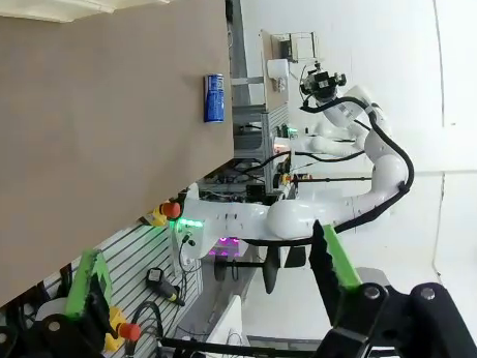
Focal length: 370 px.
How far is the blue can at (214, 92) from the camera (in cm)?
103.9
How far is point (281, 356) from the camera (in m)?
0.719
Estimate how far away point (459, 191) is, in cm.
374.1
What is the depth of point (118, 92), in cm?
63.3
